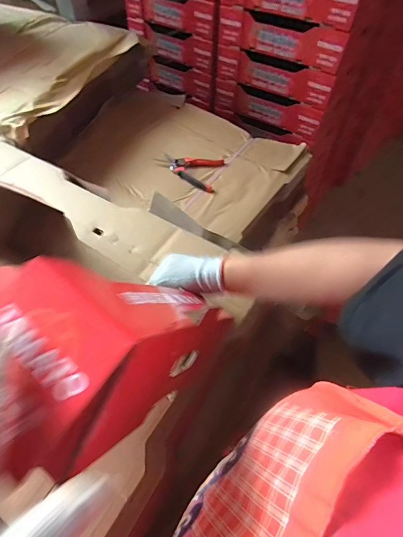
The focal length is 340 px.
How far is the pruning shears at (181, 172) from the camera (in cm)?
88.4
